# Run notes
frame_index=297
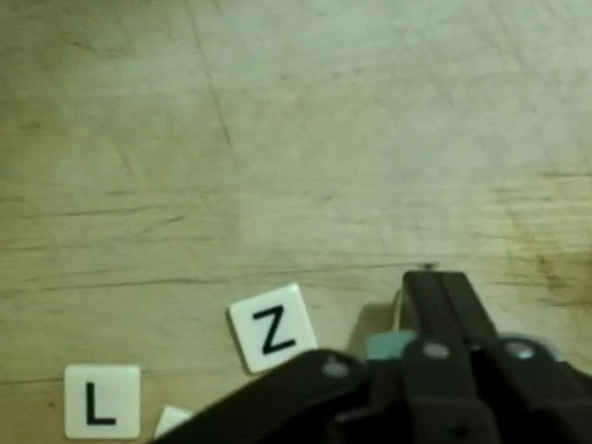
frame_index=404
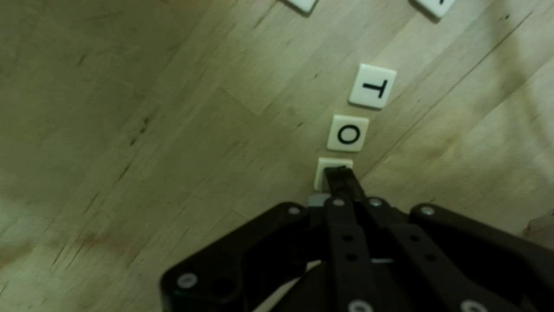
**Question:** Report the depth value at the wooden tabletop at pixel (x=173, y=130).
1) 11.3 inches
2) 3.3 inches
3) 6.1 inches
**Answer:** 3) 6.1 inches

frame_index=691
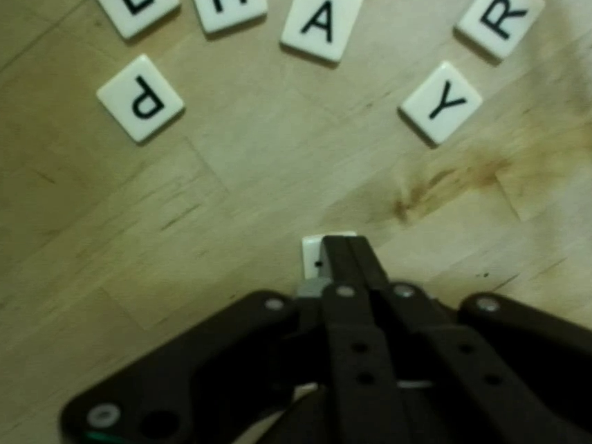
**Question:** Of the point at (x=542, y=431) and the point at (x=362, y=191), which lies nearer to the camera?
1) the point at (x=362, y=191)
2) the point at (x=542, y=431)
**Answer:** 2) the point at (x=542, y=431)

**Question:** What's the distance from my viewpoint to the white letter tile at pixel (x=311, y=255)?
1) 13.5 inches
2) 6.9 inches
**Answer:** 2) 6.9 inches

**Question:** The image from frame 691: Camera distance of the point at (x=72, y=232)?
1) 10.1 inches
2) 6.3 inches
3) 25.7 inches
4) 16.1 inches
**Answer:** 2) 6.3 inches

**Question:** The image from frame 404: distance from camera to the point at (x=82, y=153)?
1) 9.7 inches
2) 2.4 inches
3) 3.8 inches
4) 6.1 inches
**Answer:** 4) 6.1 inches

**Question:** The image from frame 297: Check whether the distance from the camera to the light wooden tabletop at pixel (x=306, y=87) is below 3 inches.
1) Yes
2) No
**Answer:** 2) No

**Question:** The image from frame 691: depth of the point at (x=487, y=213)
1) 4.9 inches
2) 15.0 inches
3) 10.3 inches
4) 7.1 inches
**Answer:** 4) 7.1 inches

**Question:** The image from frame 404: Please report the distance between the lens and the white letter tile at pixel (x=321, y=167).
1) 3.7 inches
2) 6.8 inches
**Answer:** 2) 6.8 inches

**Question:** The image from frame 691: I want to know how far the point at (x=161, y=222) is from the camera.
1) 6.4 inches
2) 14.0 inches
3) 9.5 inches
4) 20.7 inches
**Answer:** 1) 6.4 inches

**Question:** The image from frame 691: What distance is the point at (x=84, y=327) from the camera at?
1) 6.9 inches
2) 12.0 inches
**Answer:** 1) 6.9 inches

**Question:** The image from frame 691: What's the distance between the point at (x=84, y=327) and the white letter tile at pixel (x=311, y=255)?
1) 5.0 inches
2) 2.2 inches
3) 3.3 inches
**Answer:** 3) 3.3 inches

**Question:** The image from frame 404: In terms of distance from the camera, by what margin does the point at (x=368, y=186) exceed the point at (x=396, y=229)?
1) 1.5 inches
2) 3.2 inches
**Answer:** 2) 3.2 inches

